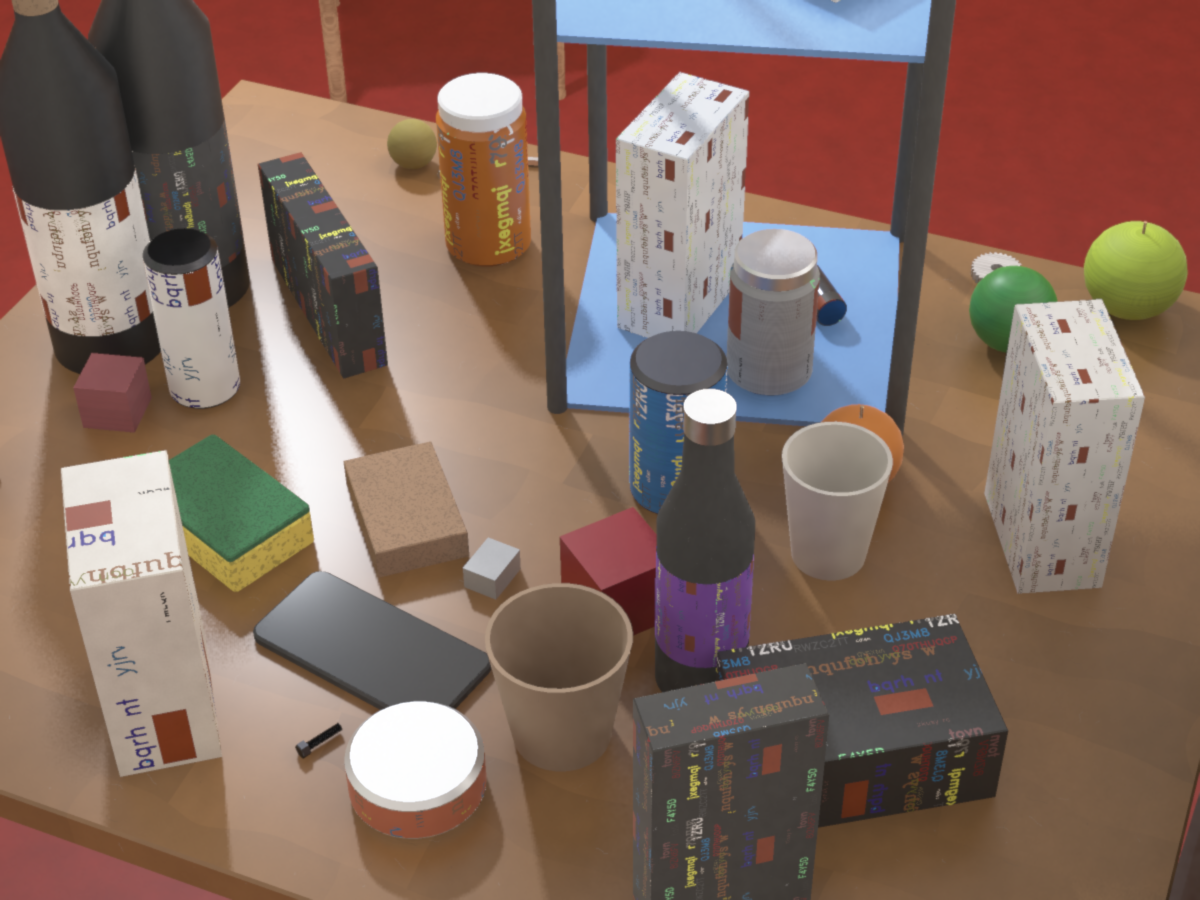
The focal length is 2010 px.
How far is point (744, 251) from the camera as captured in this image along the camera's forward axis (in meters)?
1.452

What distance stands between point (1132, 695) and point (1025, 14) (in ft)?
8.700

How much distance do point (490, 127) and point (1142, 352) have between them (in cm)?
53.1

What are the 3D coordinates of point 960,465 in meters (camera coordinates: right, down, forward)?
(0.261, 0.011, 1.458)

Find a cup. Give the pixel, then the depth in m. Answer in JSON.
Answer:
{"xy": [832, 517], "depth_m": 1.322}

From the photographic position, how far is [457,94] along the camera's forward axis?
156.5 centimetres

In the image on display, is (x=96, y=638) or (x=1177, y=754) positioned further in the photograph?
(x=1177, y=754)

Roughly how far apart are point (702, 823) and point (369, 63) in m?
2.727

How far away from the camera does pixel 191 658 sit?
1200 millimetres

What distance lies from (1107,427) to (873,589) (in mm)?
200

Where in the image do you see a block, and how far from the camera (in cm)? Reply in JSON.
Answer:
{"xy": [491, 568], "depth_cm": 135.9}

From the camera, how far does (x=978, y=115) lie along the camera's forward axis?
347.5cm

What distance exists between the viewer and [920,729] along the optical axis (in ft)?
3.913

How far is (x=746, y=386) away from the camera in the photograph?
4.931ft

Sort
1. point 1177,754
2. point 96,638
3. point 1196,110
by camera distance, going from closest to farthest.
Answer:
point 96,638 → point 1177,754 → point 1196,110

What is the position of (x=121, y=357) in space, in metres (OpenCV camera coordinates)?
(-0.355, -0.069, 1.495)

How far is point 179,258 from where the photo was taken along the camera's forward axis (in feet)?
4.687

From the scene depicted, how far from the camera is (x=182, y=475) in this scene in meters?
1.406

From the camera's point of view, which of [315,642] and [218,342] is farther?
[218,342]
